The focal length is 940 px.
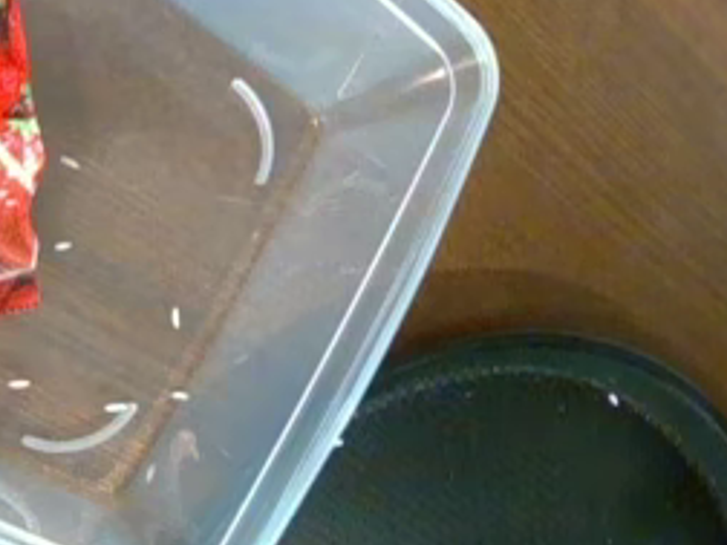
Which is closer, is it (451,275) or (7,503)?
(7,503)

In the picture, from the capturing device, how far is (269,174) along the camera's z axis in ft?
1.14

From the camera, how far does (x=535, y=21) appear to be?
408 mm

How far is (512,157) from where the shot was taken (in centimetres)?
40.1

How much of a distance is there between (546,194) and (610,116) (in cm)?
5.2

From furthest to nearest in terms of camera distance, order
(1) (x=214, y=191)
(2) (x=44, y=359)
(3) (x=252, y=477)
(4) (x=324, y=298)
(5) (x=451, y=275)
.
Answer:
(5) (x=451, y=275), (1) (x=214, y=191), (2) (x=44, y=359), (4) (x=324, y=298), (3) (x=252, y=477)

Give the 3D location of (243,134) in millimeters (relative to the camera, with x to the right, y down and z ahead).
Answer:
(-43, -50, 343)

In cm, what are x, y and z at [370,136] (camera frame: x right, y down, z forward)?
(0.3, -4.5, 31.7)

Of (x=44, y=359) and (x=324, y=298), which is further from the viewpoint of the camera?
(x=44, y=359)

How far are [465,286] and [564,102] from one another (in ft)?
0.32

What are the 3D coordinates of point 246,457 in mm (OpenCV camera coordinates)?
(-32, 52, 261)

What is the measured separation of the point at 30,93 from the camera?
294 mm

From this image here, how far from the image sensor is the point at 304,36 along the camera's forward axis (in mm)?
320

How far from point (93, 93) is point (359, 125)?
0.294 feet

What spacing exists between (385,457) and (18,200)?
165mm

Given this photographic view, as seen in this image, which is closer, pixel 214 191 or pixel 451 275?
pixel 214 191

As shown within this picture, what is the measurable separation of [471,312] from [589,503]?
10.6 cm

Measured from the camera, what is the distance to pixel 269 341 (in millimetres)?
297

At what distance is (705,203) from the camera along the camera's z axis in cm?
45.5

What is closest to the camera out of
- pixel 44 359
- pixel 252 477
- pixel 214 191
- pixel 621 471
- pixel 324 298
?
pixel 252 477

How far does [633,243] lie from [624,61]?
8.3cm

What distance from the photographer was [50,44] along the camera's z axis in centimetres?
31.3

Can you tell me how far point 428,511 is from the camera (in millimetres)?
374
